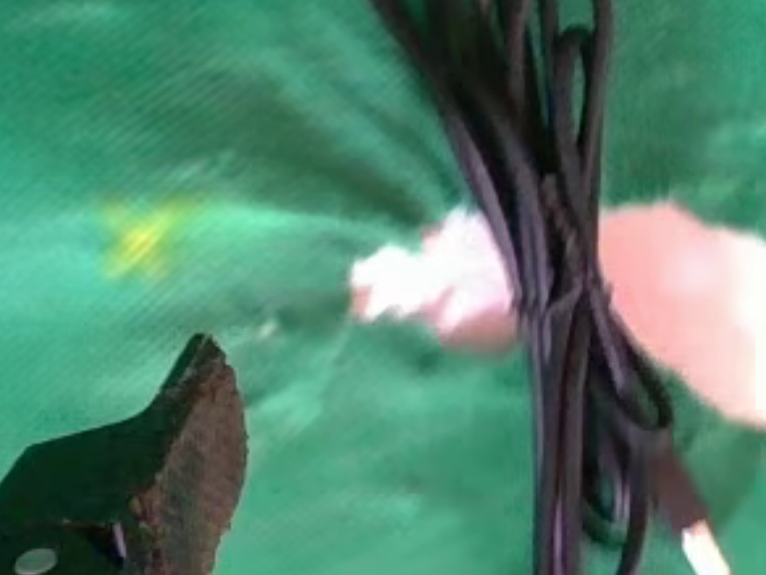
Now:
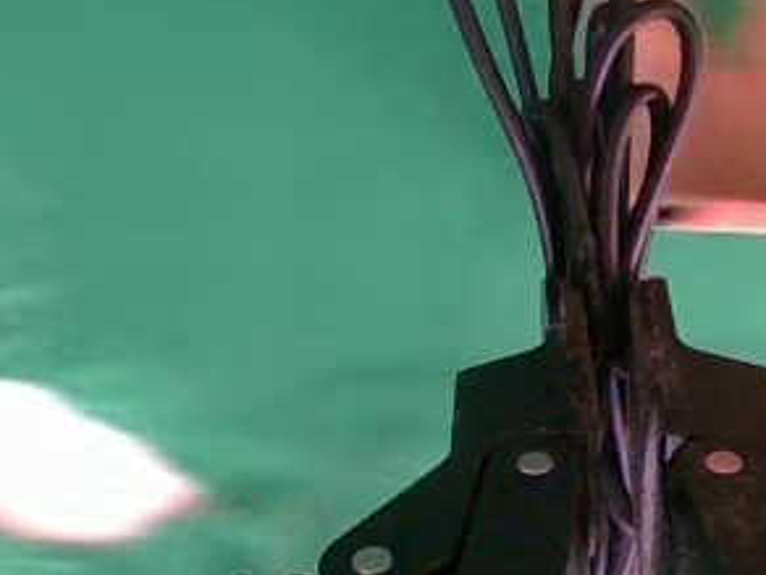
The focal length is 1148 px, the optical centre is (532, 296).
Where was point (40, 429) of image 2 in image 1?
out of view
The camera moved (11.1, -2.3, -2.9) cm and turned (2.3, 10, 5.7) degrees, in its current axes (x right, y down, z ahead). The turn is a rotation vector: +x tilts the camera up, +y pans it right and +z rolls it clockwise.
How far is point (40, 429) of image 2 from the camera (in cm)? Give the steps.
Match in image 1: out of view, so can't triangulate
Depth by eye ≈ 24.1 cm
